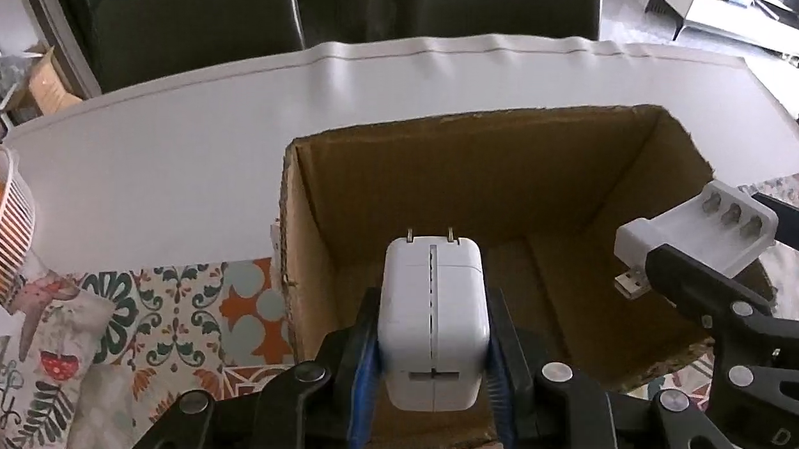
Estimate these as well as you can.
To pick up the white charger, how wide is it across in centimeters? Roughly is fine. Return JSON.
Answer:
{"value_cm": 3}
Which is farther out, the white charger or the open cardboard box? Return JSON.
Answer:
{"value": "open cardboard box"}
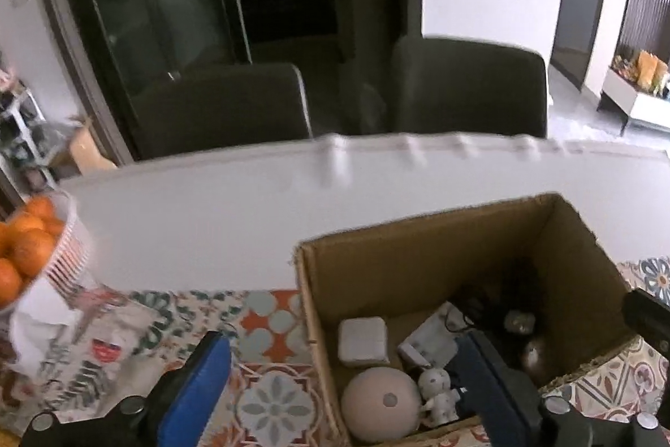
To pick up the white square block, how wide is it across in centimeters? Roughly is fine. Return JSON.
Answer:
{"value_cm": 5}
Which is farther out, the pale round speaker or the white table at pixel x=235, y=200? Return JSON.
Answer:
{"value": "white table"}
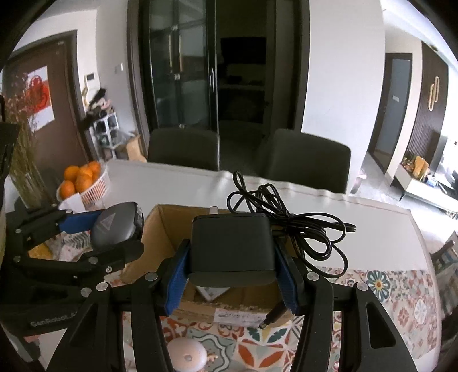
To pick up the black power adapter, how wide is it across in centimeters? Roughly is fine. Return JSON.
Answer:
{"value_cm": 5}
